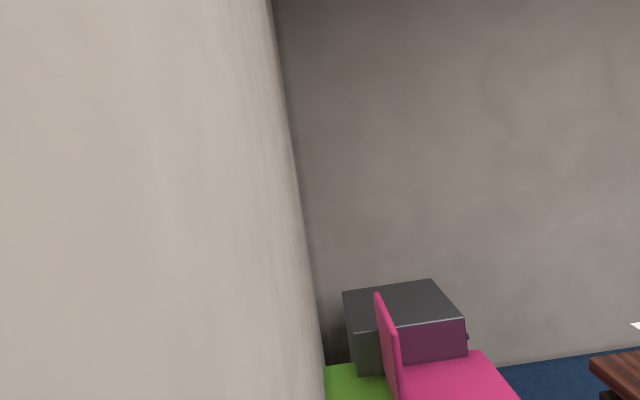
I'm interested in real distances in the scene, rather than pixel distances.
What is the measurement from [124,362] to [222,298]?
0.16 meters

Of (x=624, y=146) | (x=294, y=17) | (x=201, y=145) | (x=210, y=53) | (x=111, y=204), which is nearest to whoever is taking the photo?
(x=111, y=204)

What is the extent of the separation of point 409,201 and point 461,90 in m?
0.68

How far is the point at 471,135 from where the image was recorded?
2721 mm

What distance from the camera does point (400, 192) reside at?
2.75 meters

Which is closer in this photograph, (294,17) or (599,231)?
(294,17)

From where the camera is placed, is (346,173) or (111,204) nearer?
(111,204)

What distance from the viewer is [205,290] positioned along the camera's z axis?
27.2 cm

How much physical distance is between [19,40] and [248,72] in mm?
616

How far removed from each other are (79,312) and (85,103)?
66mm

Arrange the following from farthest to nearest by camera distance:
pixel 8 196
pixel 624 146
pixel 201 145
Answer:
pixel 624 146, pixel 201 145, pixel 8 196

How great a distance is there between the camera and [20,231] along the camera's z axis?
0.11m

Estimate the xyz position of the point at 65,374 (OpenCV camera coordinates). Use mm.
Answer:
(-64, 44, 120)

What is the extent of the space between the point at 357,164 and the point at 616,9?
1.66 m

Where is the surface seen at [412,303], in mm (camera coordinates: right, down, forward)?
(445, 497, 2311)

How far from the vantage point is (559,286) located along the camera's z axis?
9.432 feet

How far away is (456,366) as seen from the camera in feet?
6.74

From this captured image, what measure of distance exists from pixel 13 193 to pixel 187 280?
13.6cm

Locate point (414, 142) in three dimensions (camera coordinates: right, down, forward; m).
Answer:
(0.534, -0.325, 2.715)

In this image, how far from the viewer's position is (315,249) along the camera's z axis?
2.79m

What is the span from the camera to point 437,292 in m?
2.40

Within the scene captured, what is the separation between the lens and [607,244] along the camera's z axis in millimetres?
2847

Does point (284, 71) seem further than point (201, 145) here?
Yes
